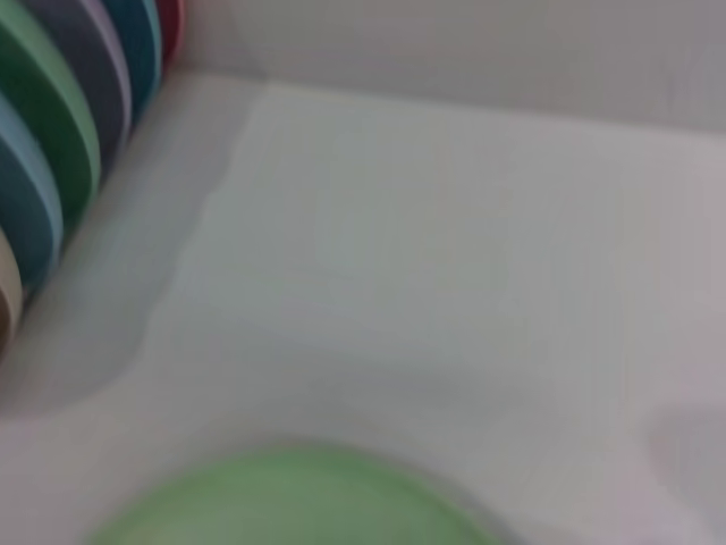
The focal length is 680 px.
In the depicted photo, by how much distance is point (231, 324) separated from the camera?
32.8 centimetres

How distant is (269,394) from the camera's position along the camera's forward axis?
0.996 feet

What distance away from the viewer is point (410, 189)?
1.190 ft

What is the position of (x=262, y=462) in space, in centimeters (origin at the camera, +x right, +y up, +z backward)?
(-4.4, -7.6, -27.9)

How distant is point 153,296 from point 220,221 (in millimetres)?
54

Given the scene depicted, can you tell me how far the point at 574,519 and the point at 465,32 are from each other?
24.1 centimetres

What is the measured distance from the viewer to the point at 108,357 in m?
0.327

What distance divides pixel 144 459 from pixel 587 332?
7.76 inches

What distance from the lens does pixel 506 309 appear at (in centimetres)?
31.2

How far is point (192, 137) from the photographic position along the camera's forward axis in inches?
16.12

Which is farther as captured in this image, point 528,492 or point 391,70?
point 391,70

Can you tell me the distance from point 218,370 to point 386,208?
0.388ft

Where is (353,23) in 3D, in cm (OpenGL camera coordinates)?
(-0.9, 13.6, -37.5)

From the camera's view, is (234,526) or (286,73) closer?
(234,526)

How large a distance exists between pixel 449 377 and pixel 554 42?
17.9 centimetres

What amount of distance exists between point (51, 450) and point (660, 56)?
0.336 m

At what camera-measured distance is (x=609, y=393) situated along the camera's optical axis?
0.282 meters

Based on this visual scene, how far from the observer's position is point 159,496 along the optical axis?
0.915 feet

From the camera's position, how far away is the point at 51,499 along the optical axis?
0.288 m

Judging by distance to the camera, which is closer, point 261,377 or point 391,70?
point 261,377

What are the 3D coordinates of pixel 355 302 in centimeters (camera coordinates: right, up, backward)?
(-0.7, -1.4, -32.5)
